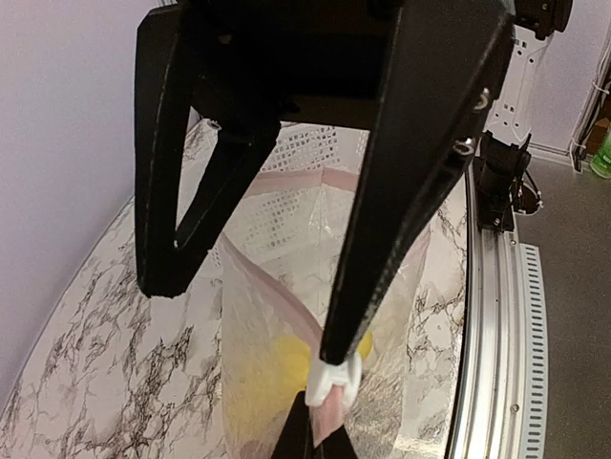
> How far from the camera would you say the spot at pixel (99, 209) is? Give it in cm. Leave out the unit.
60.5
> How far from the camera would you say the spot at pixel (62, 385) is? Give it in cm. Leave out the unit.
39.2
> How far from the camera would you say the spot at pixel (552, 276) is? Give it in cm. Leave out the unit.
42.7
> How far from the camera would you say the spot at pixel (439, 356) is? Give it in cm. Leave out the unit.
38.5
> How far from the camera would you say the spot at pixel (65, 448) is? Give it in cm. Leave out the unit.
32.4
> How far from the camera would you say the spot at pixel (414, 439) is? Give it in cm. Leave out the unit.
32.1
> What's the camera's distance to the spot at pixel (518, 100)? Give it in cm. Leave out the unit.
35.4
